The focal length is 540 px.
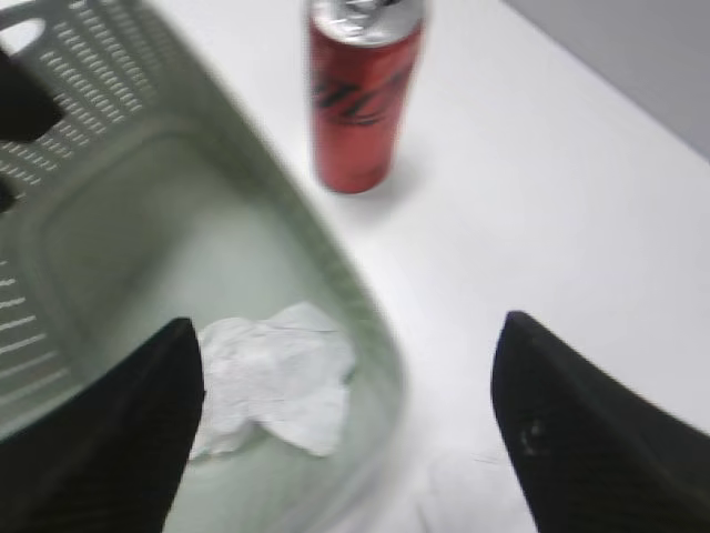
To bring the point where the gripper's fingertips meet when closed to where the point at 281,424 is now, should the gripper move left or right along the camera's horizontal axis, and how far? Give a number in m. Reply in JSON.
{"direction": "left", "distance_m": 0.040}

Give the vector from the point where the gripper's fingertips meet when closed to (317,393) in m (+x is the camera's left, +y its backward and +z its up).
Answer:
(0.021, -0.180, -0.056)

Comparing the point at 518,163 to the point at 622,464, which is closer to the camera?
the point at 622,464

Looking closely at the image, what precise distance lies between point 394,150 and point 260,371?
15.7 cm

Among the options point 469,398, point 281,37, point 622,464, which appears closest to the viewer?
point 622,464

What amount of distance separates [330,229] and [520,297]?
0.409 ft

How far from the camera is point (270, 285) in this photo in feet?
1.10

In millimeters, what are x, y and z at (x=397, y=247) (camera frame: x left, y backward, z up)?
(-25, -342, 0)

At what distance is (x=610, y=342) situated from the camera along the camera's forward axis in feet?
1.03

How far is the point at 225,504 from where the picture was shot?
287 millimetres

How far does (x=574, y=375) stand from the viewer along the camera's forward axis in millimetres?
92

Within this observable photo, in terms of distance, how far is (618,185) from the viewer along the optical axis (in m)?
0.35

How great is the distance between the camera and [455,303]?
1.070ft

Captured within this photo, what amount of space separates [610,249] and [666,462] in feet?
0.96

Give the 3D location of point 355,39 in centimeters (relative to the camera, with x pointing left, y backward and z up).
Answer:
(0.1, -23.3, 8.8)

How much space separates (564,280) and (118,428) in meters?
0.29

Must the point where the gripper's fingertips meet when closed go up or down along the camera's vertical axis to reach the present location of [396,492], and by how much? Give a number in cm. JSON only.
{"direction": "down", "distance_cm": 10.3}

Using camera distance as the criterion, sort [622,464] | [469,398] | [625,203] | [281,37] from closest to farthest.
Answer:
[622,464]
[469,398]
[625,203]
[281,37]

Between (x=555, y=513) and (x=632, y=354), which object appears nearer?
(x=555, y=513)

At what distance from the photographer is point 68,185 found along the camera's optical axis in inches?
14.15

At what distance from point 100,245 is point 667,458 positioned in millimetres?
347

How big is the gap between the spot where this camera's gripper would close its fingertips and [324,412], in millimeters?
189

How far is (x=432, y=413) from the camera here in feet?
0.98

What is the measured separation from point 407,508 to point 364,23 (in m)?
0.23

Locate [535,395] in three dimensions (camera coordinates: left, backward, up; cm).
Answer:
(-3.3, -10.0, -2.7)

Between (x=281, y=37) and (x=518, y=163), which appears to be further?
(x=281, y=37)

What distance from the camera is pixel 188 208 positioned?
0.36 metres
